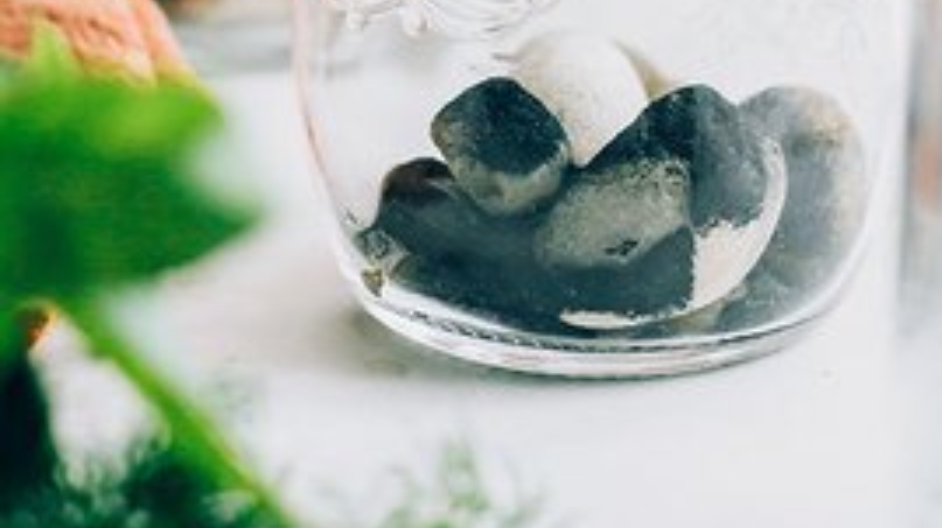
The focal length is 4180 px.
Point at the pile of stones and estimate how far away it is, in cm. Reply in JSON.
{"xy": [621, 197], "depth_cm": 63.2}
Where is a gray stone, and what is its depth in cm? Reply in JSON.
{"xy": [667, 211], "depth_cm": 63.3}
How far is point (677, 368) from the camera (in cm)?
64.9
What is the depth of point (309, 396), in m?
0.642
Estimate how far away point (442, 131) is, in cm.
64.7
